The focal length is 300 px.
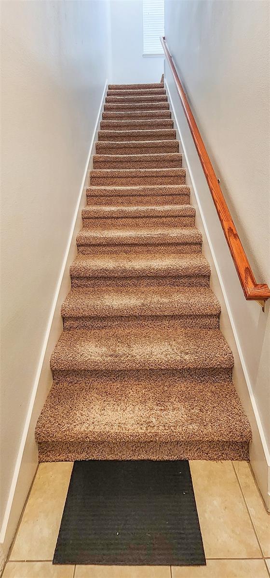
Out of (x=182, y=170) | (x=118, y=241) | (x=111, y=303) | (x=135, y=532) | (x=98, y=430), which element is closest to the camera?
(x=135, y=532)

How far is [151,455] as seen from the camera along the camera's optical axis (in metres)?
1.29

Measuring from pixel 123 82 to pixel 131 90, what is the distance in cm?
128

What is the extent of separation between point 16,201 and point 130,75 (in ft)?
16.9

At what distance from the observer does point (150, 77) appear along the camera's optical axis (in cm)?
514

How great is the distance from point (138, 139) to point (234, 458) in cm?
309

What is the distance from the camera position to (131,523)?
107 centimetres

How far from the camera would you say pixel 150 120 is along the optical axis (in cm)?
338

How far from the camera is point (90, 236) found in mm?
2166

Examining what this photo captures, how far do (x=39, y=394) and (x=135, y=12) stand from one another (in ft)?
20.2

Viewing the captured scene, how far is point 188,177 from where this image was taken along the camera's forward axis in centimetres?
263

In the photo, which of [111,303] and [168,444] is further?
[111,303]

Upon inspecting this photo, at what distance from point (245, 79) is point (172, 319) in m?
1.19

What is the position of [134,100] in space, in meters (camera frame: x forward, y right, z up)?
(3.92, -0.01, 2.43)

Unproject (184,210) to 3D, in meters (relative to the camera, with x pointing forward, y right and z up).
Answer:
(2.33, 0.38, 0.60)

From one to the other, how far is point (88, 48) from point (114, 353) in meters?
2.89

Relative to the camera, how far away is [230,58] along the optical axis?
59.4 inches

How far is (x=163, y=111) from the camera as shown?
3.56 m

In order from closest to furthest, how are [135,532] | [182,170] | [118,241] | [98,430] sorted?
1. [135,532]
2. [98,430]
3. [118,241]
4. [182,170]

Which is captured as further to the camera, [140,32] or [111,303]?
[140,32]

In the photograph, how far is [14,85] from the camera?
1120 millimetres

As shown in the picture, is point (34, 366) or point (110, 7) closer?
point (34, 366)

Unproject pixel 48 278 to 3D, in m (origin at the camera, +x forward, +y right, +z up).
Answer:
(1.55, -0.44, 0.05)
